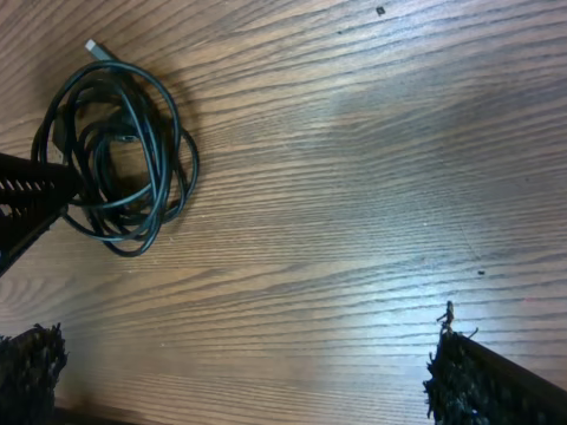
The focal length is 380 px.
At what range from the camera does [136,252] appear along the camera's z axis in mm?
306

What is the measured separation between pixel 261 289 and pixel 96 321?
0.218 m

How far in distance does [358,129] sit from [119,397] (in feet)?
1.370

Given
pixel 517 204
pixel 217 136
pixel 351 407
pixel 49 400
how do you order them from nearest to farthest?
pixel 49 400 < pixel 517 204 < pixel 217 136 < pixel 351 407

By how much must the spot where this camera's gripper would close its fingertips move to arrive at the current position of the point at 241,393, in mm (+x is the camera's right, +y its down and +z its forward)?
(-32, 137, 266)

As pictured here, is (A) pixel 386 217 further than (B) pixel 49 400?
Yes

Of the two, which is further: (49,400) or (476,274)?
(476,274)

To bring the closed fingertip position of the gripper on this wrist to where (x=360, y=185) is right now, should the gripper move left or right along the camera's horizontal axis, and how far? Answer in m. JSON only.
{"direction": "right", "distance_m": 0.056}

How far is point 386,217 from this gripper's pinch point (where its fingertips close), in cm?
17.2

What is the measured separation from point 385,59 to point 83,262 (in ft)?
1.085

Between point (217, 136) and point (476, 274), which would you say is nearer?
point (476, 274)

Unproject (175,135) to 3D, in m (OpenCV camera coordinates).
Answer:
(-0.076, -0.055, 0.264)

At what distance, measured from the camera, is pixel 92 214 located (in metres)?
0.298

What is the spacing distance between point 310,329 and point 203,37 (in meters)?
0.226

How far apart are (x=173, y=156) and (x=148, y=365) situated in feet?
0.810

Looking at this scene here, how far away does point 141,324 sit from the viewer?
0.375m

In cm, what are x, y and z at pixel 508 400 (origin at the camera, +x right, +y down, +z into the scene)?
(4.1, 3.4, 7.3)

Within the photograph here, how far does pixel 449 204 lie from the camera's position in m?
0.232

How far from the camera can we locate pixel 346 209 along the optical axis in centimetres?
25.5

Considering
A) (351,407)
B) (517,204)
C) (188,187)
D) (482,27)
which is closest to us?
(482,27)

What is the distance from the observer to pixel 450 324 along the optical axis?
26.1 centimetres

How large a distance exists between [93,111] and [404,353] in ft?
0.980

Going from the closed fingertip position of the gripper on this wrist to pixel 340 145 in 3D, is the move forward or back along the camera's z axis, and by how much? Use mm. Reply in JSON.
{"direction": "forward", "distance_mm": 145}

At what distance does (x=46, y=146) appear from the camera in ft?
0.962

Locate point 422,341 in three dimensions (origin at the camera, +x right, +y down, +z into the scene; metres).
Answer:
(0.095, 0.089, 0.273)

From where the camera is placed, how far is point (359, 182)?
0.803ft

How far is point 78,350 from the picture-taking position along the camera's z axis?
436 millimetres
